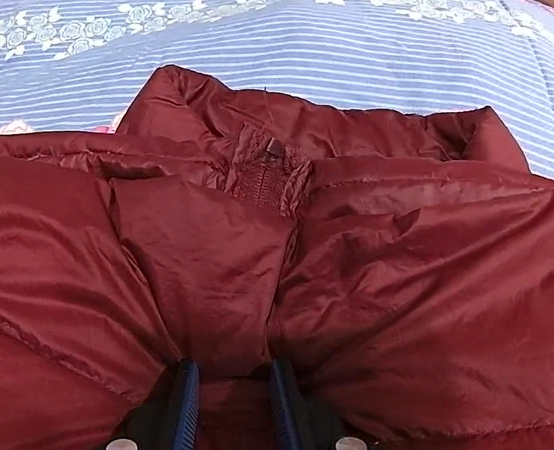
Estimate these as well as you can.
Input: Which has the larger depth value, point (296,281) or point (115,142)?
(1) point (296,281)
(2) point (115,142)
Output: (2)
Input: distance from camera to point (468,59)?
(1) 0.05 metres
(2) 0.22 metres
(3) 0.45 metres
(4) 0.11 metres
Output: (2)
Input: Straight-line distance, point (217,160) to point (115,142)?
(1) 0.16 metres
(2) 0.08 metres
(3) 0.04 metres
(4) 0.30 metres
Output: (3)
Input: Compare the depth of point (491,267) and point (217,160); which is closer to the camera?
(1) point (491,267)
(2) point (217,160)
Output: (1)
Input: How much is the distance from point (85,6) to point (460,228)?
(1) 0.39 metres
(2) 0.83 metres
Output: (1)
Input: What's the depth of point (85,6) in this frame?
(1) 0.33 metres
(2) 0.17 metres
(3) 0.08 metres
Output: (1)
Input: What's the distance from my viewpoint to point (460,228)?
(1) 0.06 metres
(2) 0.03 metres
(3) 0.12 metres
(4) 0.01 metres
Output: (3)
